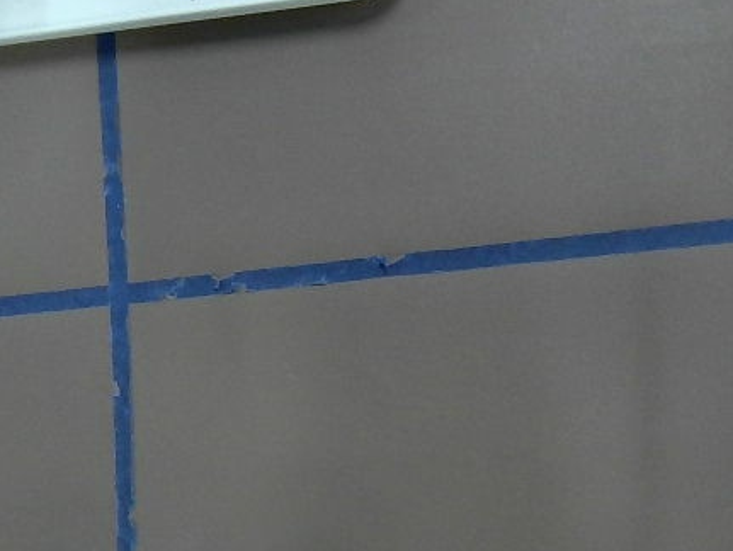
depth from camera for pixel (92,227)
Reply in plain English.
Answer:
I'd say 387mm.
depth from camera for pixel (723,371)
Reply in plain English.
Answer:
I'd say 312mm.
depth from camera for pixel (89,381)
Reply in plain English.
Answer:
I'd say 377mm.
depth from camera for pixel (556,538)
Reply in plain English.
Answer:
I'd say 319mm.
